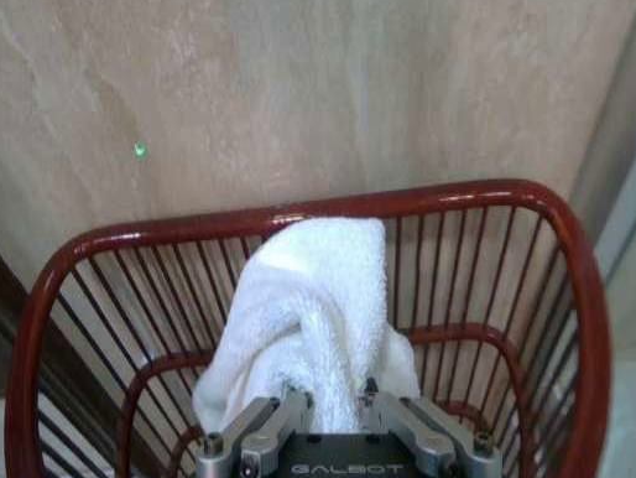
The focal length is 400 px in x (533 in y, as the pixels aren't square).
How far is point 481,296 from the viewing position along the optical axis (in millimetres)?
317

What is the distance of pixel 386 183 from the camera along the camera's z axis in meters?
0.283

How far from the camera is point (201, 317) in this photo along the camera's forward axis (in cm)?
34.1

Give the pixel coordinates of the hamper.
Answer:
(50,312)

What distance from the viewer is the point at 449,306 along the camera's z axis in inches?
12.58

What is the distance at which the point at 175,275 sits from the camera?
0.313 m

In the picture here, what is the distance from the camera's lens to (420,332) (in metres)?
0.338

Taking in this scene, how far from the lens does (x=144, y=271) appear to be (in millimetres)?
312

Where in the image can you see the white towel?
(316, 306)
